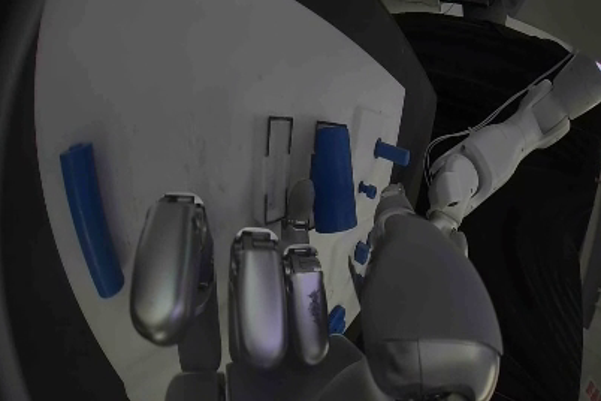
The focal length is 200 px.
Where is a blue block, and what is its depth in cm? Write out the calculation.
Pixel: (334, 172)
Edge pixels: (311, 178), (351, 175)
Apparent span = sqrt((351 - 311)^2 + (178 - 175)^2) = 40 px
Physical span ≈ 3.0 cm
Depth = focal length * physical span / apparent span = 200 * 3.0 / 40 = 15.0 cm
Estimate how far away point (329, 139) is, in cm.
13.6
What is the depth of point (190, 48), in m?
0.070
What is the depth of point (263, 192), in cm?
12.1
